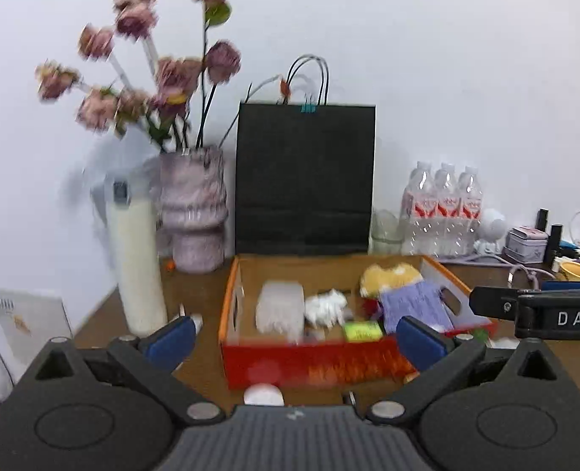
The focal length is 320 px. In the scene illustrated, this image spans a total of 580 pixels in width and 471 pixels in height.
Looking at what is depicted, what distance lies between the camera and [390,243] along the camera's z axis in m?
0.67

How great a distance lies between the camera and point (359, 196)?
56.6 cm

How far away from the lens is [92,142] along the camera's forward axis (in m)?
0.63

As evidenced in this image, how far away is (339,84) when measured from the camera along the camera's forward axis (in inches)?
23.87

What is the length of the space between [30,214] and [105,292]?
330 millimetres

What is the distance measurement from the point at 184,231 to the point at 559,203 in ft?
3.33

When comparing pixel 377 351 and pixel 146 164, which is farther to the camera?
pixel 146 164

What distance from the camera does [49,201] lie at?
2.193 ft

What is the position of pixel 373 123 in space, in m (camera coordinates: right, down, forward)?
(0.148, -0.199, 0.523)

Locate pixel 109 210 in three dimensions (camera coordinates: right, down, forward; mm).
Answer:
(-223, -32, 345)

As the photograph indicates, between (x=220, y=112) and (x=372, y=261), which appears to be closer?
(x=372, y=261)

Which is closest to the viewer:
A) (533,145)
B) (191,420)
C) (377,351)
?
(191,420)

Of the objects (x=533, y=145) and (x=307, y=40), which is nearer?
(x=307, y=40)

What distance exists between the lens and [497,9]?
0.52m

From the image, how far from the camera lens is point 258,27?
561 millimetres

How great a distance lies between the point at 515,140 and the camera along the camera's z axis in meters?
0.64

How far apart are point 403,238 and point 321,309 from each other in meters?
0.34

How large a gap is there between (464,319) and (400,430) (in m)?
0.41

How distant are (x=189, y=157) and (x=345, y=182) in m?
0.28

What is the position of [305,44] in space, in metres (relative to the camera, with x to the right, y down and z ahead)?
(0.030, -0.400, 0.576)

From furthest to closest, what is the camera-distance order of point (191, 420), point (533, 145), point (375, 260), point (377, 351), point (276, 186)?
point (533, 145) > point (276, 186) > point (375, 260) > point (377, 351) > point (191, 420)

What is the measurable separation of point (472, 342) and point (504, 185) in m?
0.79

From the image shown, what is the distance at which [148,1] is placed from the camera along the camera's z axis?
0.36m
